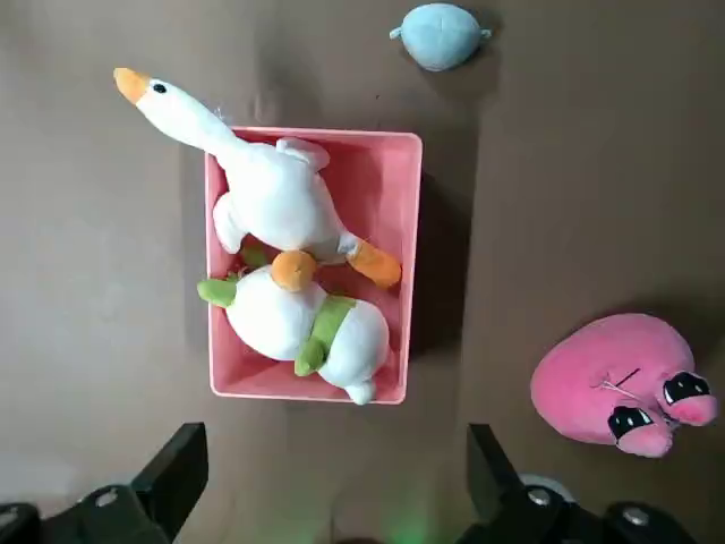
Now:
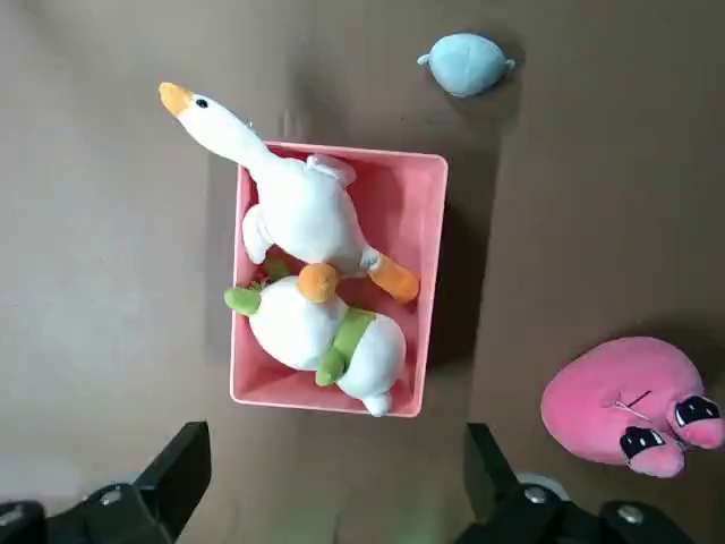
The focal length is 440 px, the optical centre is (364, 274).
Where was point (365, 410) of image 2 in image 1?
[348, 399]
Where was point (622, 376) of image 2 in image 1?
[610, 355]
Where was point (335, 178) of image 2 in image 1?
[307, 162]
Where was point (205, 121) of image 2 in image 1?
[165, 108]
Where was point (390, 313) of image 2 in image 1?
[371, 299]
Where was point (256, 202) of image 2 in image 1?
[226, 190]
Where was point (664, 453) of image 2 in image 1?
[652, 433]
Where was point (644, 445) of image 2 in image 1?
[631, 425]
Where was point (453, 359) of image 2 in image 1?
[438, 344]
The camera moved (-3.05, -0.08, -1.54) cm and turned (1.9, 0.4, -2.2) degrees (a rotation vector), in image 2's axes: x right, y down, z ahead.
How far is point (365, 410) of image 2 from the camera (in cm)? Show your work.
Match in image 1: (348, 399)
Lens distortion: small
Without the rotation = (348, 399) rotated by (-1.9, -0.4, 2.2) degrees = (340, 414)
Disparity in x = 340 - 365 = -25 px
Pixels from centre = 340 - 364 = -24 px
Depth = (focal length * move right - pixels from centre * move ahead) / disparity = (440 * (-3.05) - (-24) * (-1.54)) / (-25) = (-1342 - 36.96) / (-25) = -1378.96 / (-25) = 55.2 cm
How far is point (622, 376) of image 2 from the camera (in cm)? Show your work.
Match in image 1: (610, 355)
Lens distortion: small
Without the rotation = (610, 355) rotated by (-1.9, -0.4, 2.2) degrees = (604, 379)
Disparity in x = 604 - 622 = -18 px
Pixels from centre = 604 - 364 = 240 px
Depth = (focal length * move right - pixels from centre * move ahead) / disparity = (440 * (-3.05) - 240 * (-1.54)) / (-18) = (-1342 - (-369.6)) / (-18) = -972.4 / (-18) = 54.0 cm
